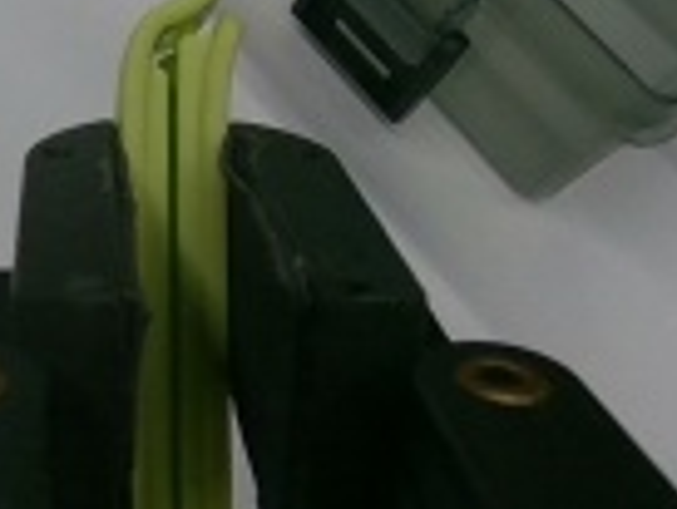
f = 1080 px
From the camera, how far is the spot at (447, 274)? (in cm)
18.1 centimetres
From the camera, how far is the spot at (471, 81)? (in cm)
17.5 centimetres
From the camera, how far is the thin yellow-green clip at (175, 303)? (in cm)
8.7 centimetres
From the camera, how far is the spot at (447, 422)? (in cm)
6.6 centimetres
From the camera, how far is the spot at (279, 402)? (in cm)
7.4 centimetres
